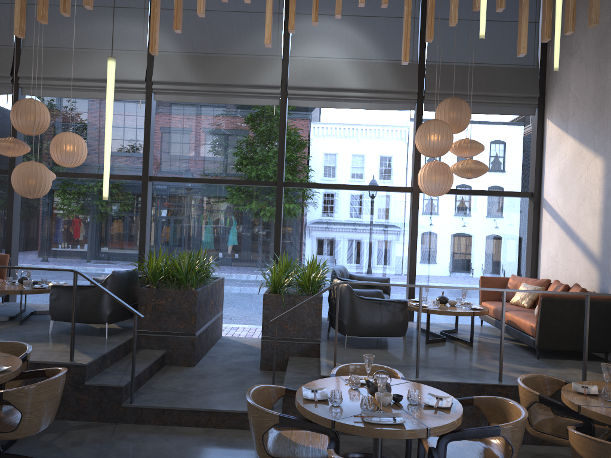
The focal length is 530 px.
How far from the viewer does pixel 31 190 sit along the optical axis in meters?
6.64

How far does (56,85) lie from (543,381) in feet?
25.3

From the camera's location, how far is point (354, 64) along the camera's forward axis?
26.4 ft

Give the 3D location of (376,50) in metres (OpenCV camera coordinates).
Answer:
(1.08, -2.70, 8.04)

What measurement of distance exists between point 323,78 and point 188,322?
416 cm

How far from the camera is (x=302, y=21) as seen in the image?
8.07 meters

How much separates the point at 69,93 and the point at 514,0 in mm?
6937

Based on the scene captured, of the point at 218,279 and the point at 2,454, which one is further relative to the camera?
the point at 218,279

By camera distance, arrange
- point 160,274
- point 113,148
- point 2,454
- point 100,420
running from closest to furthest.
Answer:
point 2,454 → point 100,420 → point 160,274 → point 113,148

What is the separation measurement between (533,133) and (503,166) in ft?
59.1

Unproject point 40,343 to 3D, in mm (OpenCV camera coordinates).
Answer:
(-2777, 1202, 5539)

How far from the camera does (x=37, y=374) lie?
4012 millimetres

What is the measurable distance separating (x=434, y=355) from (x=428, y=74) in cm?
435

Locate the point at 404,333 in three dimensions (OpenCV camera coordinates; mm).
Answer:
(1123, 1177, 5982)

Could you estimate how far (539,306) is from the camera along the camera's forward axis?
5.80m

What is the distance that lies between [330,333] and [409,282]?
182cm

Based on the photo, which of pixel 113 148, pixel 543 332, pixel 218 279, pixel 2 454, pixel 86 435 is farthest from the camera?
pixel 113 148

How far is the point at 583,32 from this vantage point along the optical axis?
6.86 metres

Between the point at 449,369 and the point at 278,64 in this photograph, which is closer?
the point at 449,369

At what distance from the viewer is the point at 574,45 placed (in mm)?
7091

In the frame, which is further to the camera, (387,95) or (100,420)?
(387,95)

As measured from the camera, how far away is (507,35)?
8.00 meters

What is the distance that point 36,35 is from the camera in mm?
8148
